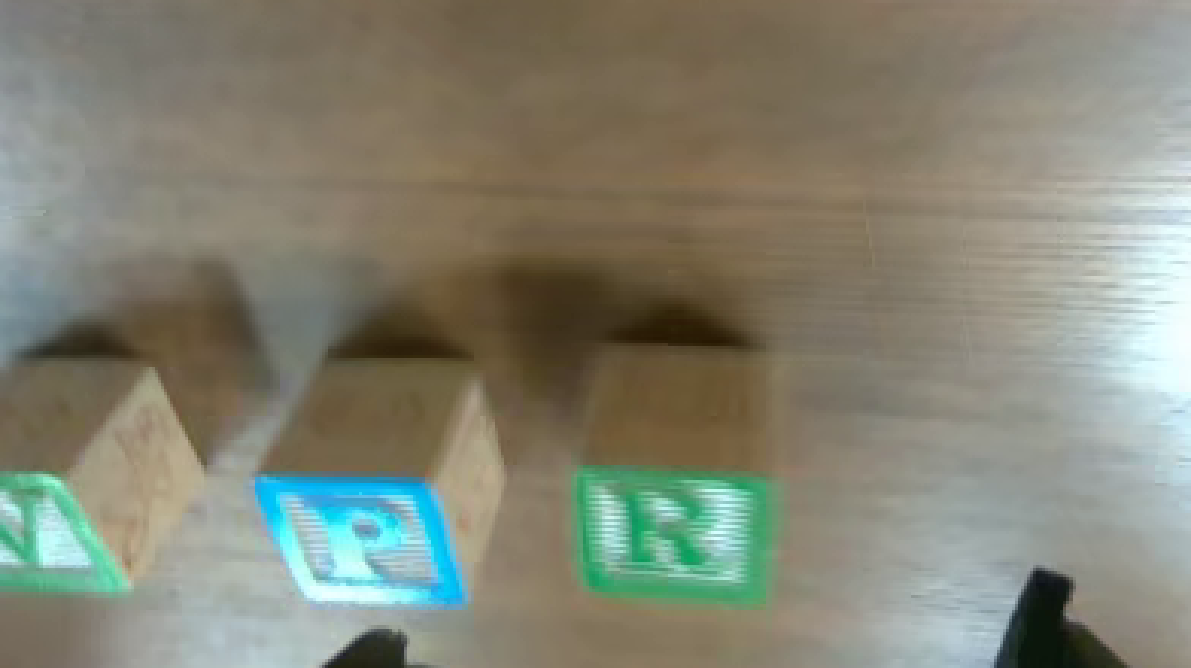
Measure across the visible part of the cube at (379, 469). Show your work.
Actual size ~ 4.2 cm
Edge pixels: (379, 359), (379, 602)
Size in the image = 602 - 359 = 243 px
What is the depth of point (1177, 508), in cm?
18.1
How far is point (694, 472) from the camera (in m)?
0.15
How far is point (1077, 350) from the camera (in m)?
0.16
